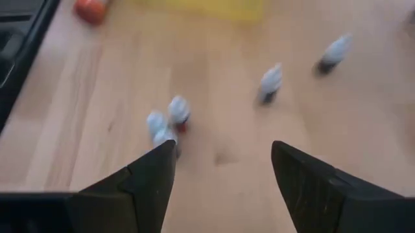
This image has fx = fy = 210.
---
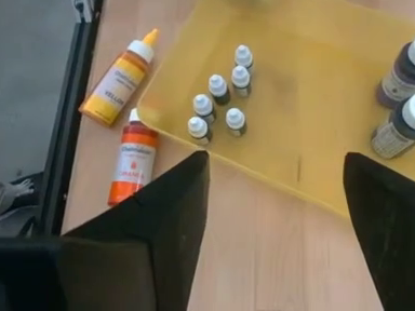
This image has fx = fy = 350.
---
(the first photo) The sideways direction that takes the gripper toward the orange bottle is left.
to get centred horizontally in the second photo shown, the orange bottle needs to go right.
